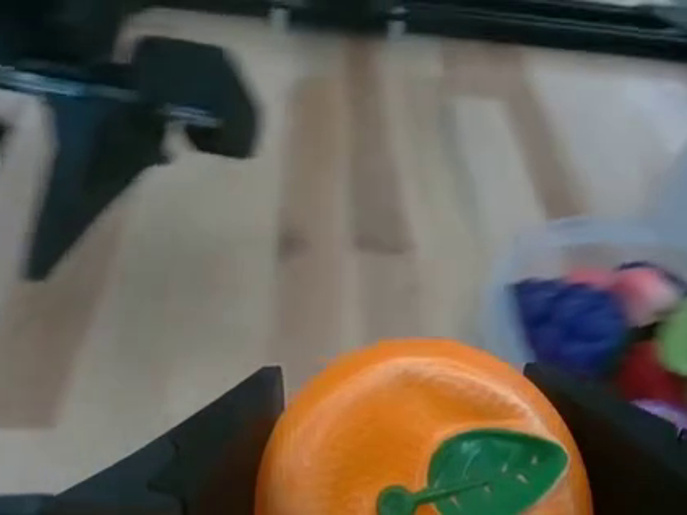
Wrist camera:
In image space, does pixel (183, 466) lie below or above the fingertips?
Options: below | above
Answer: below
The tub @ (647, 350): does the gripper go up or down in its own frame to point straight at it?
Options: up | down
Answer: down
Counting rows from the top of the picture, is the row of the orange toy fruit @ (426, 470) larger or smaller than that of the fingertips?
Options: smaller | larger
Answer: larger
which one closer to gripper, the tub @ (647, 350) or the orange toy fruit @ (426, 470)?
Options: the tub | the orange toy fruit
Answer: the orange toy fruit
